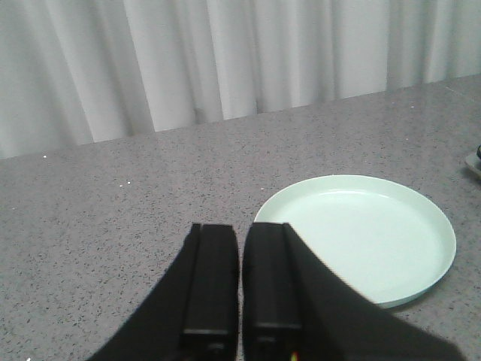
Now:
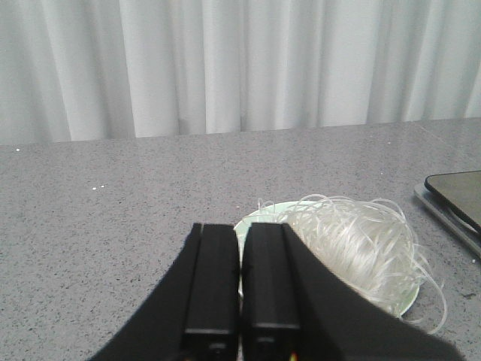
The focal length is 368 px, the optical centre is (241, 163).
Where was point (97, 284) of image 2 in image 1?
[133, 276]
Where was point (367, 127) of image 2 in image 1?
[388, 93]
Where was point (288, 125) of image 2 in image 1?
[306, 101]
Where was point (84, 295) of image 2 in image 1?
[122, 288]
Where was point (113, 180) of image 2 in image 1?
[137, 176]
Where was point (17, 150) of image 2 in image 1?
[44, 156]
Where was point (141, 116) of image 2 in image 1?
[158, 110]
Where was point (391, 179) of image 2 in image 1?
[417, 144]
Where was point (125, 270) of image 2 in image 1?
[158, 260]
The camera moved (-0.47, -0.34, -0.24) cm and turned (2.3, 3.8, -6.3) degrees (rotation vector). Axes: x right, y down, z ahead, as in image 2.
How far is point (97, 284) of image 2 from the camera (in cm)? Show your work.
Same point in image 1: (133, 276)
Lens distortion: small
Without the rotation = (133, 276) rotated by (-2.3, -3.8, 6.3) degrees = (91, 281)
Shift in x = 91 - 97 = -6 px, too small to triangulate
Estimated depth ~ 36.1 cm
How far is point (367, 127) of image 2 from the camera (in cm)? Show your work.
Same point in image 1: (388, 93)
Lens distortion: small
Without the rotation = (388, 93) rotated by (-2.3, -3.8, 6.3) degrees = (365, 124)
Shift in y = 124 - 127 = -3 px, too small to triangulate
Estimated depth ~ 72.0 cm
